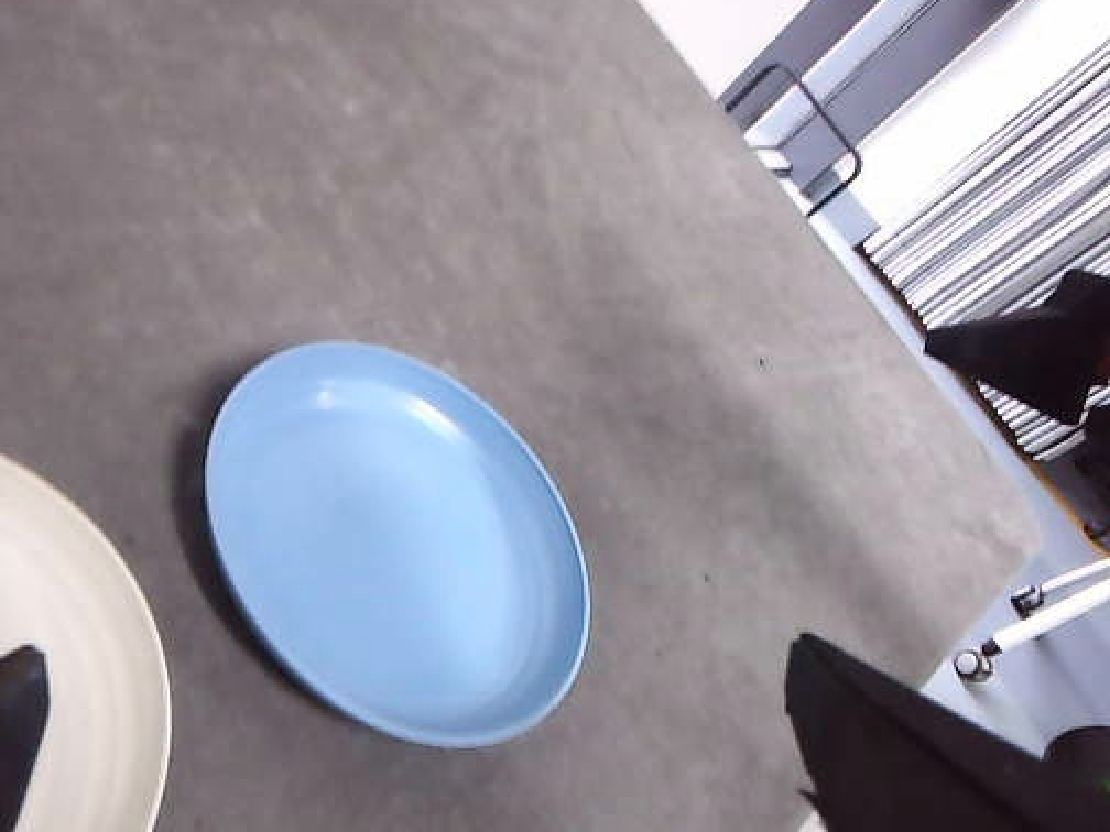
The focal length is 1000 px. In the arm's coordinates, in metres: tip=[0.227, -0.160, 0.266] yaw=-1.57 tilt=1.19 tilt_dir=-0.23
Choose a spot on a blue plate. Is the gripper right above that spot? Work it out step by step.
Blue plate: pixel (395, 538)
Where the gripper would land: below the picture
Error right in the picture ~ 0.114 m
Error up in the picture ~ 0.221 m
Picture right, in the arm's axes = (cos(yaw), sin(yaw)) = (cos(-1.57), sin(-1.57)) = (0.001, -1.000)
Picture up, in the arm's axes = (-sin(yaw), cos(yaw)) = (1.000, 0.001)
Move = error right * picture right + error up * picture up = 0.114 * (0.001, -1.000) + 0.221 * (1.000, 0.001) = (0.221, -0.114) m
Target = tip + move = (0.227, -0.160) + (0.221, -0.114) = (0.448, -0.274) m
Length of the move = sqrt(0.221**2 + (-0.114)**2) = 0.249 m
Lined up (within 0.02 m)? 0.249 >= 0.02, so no
